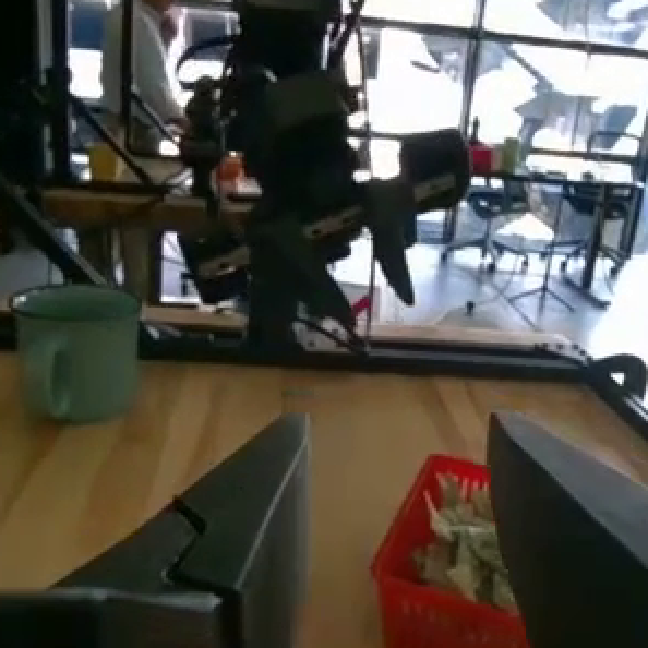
> Turning the image 90 degrees counterclockwise, in which half would the mug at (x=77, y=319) land, bottom or top?
bottom
> Would tapping the mug from the right move it closer to the middle of the image?
no
